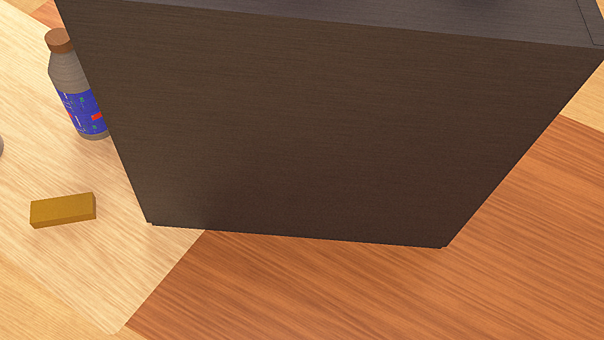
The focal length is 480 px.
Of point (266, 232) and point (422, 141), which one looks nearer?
point (422, 141)

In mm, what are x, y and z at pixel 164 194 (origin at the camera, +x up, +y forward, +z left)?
(-28, 560, 159)

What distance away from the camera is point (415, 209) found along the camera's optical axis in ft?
1.838

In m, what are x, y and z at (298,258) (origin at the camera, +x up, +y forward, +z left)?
(-0.114, 0.625, 0.005)

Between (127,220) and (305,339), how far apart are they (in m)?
0.274

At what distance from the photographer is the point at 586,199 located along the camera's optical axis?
0.713m

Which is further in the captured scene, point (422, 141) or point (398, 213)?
point (398, 213)

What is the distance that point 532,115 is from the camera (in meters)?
0.411

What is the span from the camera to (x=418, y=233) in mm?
612

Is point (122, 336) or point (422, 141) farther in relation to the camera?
point (122, 336)

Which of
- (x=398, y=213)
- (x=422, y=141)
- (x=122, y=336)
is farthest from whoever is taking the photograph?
(x=122, y=336)

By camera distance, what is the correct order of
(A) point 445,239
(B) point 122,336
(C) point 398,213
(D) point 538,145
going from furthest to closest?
(B) point 122,336, (D) point 538,145, (A) point 445,239, (C) point 398,213

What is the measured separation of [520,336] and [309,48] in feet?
1.510

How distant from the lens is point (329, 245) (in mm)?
639

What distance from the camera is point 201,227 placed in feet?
2.068

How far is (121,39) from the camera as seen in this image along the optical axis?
0.361 metres

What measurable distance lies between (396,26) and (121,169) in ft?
1.544

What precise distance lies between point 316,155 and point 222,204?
0.512 feet

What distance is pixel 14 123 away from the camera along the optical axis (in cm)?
69.9

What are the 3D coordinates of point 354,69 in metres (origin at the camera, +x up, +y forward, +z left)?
(0.078, 0.375, -0.041)

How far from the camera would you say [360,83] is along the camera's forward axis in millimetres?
388

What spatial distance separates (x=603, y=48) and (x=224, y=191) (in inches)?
14.94

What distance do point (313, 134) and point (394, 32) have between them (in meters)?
0.136
